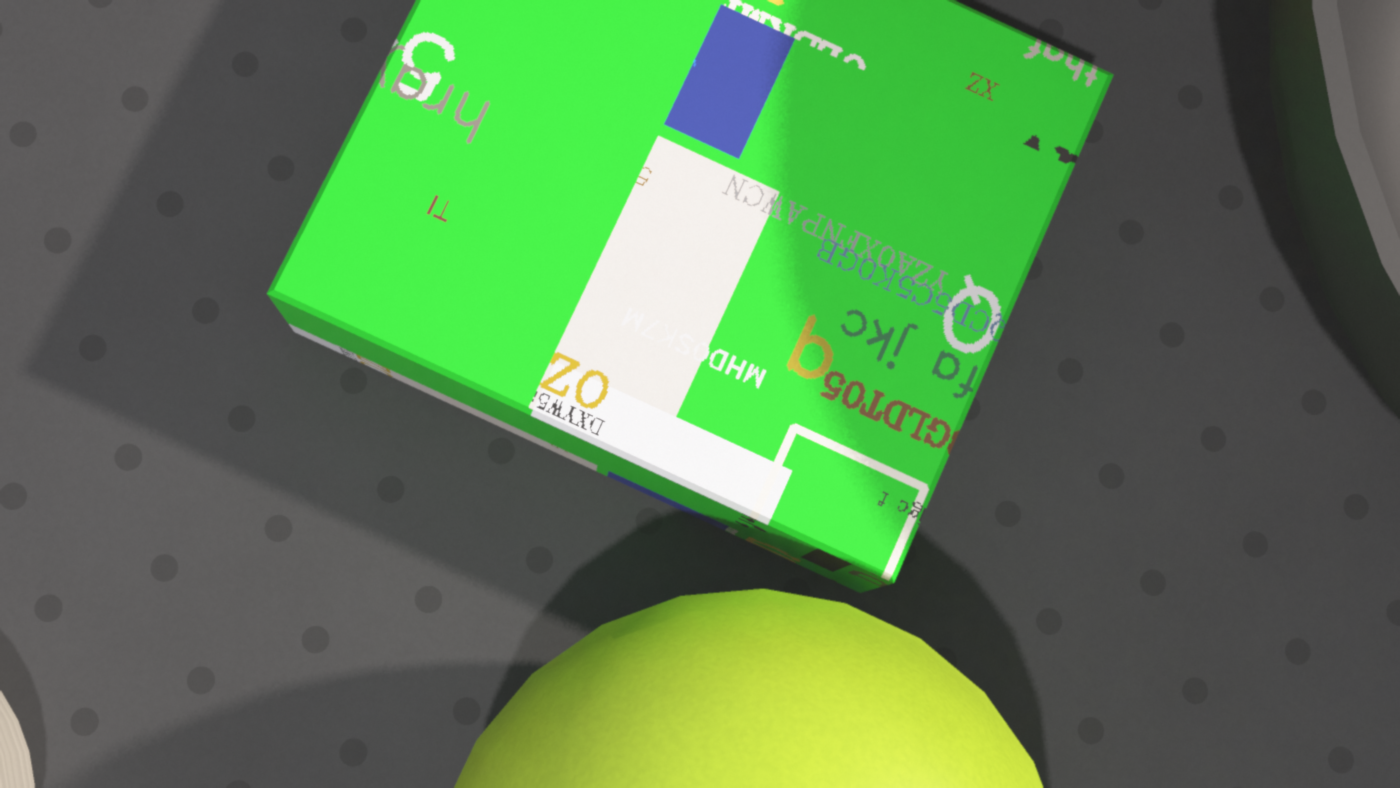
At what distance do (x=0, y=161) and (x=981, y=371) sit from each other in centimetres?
14.7

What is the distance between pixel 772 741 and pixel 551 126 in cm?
9.4

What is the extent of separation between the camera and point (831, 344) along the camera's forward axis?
0.839ft

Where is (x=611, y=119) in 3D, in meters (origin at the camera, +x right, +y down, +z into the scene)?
(-0.012, -0.037, 0.258)

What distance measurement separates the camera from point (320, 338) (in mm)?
273

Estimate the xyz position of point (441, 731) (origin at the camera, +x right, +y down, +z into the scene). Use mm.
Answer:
(-37, 49, 273)

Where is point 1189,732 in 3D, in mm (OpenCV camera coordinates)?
(73, 50, 281)

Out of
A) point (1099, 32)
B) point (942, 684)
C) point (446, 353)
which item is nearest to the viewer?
point (942, 684)

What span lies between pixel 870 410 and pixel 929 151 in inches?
1.46

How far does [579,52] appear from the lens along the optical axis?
259 mm

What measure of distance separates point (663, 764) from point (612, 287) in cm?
7.3

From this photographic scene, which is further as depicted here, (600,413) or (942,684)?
(600,413)

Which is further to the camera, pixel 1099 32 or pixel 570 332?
pixel 1099 32

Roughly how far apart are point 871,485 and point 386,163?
78 mm

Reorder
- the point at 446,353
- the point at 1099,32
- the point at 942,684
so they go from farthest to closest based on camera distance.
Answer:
1. the point at 1099,32
2. the point at 446,353
3. the point at 942,684

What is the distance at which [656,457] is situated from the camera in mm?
252

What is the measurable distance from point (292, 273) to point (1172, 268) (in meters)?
0.133

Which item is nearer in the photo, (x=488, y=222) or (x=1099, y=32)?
(x=488, y=222)

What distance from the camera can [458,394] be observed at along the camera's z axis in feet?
0.868

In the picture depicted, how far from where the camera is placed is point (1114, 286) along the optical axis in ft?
0.954

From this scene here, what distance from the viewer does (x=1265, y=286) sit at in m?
0.293

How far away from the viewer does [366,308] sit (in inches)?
9.91

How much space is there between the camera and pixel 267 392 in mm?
278
